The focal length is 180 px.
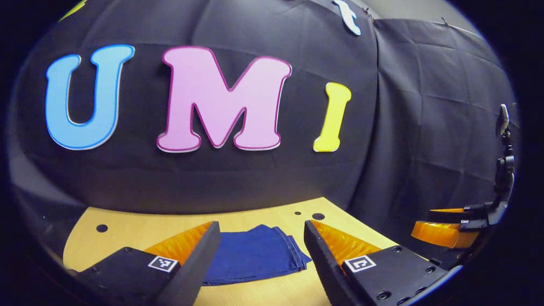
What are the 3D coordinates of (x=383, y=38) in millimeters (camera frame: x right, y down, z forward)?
(714, -784, 664)

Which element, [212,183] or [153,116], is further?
[212,183]

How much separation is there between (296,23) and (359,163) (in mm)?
800

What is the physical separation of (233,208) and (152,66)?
61.5 centimetres

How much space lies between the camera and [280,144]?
22.61 inches

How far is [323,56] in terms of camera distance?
21.25 inches

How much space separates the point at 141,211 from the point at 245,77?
2.113ft

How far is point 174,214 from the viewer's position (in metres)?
0.54

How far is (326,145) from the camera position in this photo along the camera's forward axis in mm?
672

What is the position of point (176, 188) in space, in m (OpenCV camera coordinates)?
(-0.317, 0.139, 0.500)

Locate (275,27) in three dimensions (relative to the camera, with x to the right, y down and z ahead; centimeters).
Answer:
(1.9, -46.6, 42.1)

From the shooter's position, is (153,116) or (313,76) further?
(313,76)

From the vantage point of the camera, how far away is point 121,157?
1.193ft

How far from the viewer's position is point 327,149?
2.242 feet

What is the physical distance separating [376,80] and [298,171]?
726mm

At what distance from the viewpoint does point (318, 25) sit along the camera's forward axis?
48.6 cm

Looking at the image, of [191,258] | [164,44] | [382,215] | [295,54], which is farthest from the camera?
[382,215]

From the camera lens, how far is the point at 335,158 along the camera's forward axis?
73.1cm

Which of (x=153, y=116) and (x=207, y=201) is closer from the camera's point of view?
(x=153, y=116)

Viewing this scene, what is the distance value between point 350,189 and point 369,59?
82.0cm

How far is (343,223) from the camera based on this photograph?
0.61m

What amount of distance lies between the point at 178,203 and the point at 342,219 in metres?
0.65

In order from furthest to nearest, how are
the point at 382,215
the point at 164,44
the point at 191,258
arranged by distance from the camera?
the point at 382,215
the point at 164,44
the point at 191,258
